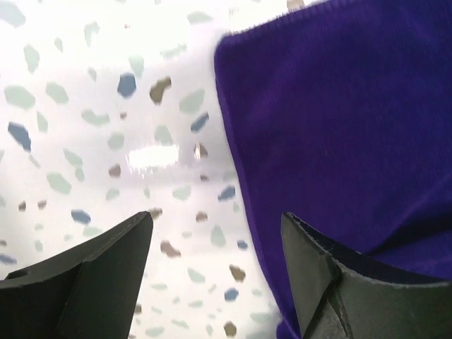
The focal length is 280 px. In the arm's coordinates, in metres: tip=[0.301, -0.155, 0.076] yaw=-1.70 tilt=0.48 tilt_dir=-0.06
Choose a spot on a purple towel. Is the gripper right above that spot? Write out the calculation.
Purple towel: pixel (335, 91)
Where the gripper would land: (221, 175)
Error right in the image ≈ 0.074 m
Error up in the image ≈ 0.062 m
Image right, in the arm's axes = (cos(yaw), sin(yaw)) = (cos(-1.70), sin(-1.70)) = (-0.129, -0.992)
Image up, in the arm's axes = (-sin(yaw), cos(yaw)) = (0.992, -0.129)
Move = error right × image right + error up × image up = 0.074 × (-0.129, -0.992) + 0.062 × (0.992, -0.129) = (0.052, -0.081) m
New position = tip + move = (0.301, -0.155) + (0.052, -0.081) = (0.353, -0.236) m
Length of the move = √(0.052² + (-0.081)²) = 0.096 m
Lined up (within 0.02 m)? 0.096 ≥ 0.02, so no
